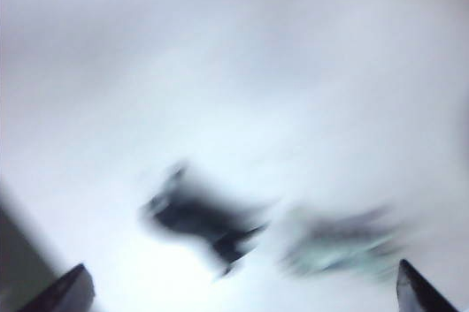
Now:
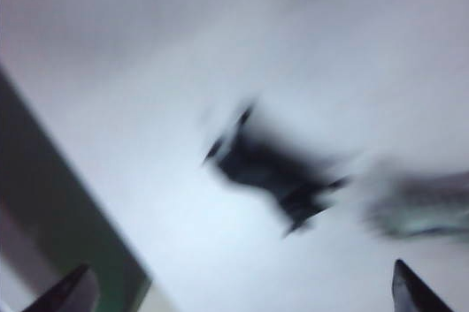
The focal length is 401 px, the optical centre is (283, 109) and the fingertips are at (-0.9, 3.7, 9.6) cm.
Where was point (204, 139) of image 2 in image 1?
[143, 196]
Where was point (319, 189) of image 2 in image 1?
[243, 236]
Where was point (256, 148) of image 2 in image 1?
[190, 201]
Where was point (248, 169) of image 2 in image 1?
[183, 219]
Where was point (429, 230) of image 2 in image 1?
[334, 266]
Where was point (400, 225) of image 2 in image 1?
[310, 263]
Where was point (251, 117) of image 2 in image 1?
[185, 174]
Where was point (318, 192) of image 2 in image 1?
[241, 238]
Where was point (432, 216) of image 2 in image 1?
[336, 253]
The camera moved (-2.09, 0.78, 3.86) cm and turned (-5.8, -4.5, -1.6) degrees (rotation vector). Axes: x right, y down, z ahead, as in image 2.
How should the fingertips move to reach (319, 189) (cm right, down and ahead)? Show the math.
Match in image 1: (243, 236)
Lens distortion: small
Corrected for the turn = (243, 236) rotated by (5.8, 4.5, 1.6) degrees = (272, 191)
Disparity in x = 272 - 319 = -47 px
Pixels from centre = 272 - 283 = -11 px
Depth = (focal length * move right - pixels from centre * move ahead) / disparity = (401 * (-2.09) - (-11) * 3.86) / (-47) = (-838.09 - (-42.46)) / (-47) = -795.63 / (-47) = 16.9 cm
Right of the camera = (x - centre x) * depth / focal length = (319 - 283) * 16.9 / 401 = 1.5 cm
Down from the camera = (y - centre y) * depth / focal length = (189 - 109) * 16.9 / 401 = 3.4 cm
Offset = (right, down, depth) - fingertips = (1.5, 3.4, 16.9) - (-0.9, 3.7, 9.6) = (2.4, -0.3, 7.3) cm
Between the fingers? no
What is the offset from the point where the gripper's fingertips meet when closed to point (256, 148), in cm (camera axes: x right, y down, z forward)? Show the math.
Match in image 1: (190, 201)
Lens distortion: small
Corrected for the turn = (190, 201) rotated by (5.8, 4.5, 1.6) degrees = (222, 156)
Disparity in x = 222 - 256 = -34 px
Pixels from centre = 222 - 283 = -61 px
Depth = (focal length * move right - pixels from centre * move ahead) / disparity = (401 * (-2.09) - (-61) * 3.86) / (-34) = (-838.09 - (-235.46)) / (-34) = -602.63 / (-34) = 17.7 cm
Right of the camera = (x - centre x) * depth / focal length = (256 - 283) * 17.7 / 401 = -1.2 cm
Down from the camera = (y - centre y) * depth / focal length = (148 - 109) * 17.7 / 401 = 1.7 cm
Offset = (right, down, depth) - fingertips = (-1.2, 1.7, 17.7) - (-0.9, 3.7, 9.6) = (-0.3, -2.0, 8.1) cm
Between the fingers? no
